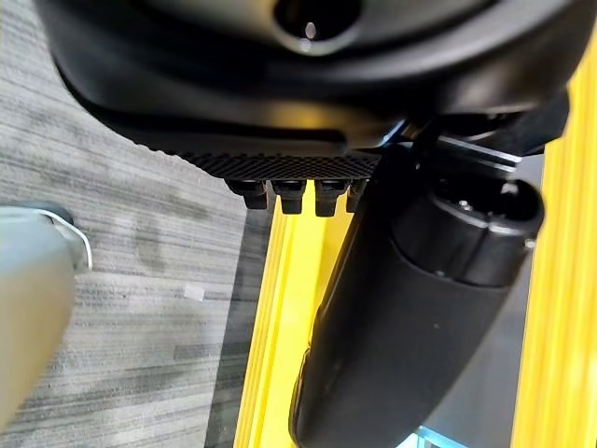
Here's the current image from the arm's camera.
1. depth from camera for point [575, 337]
About 147 mm
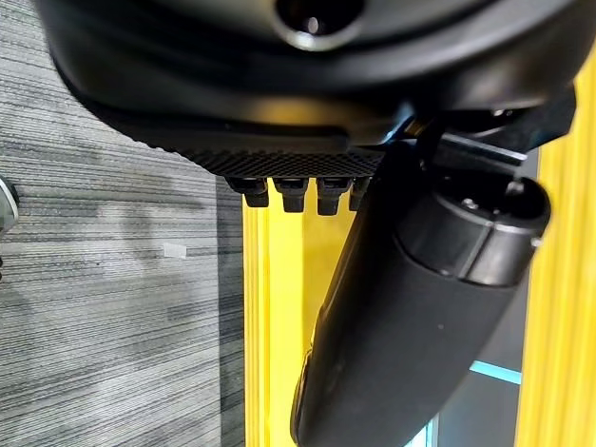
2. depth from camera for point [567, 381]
About 186 mm
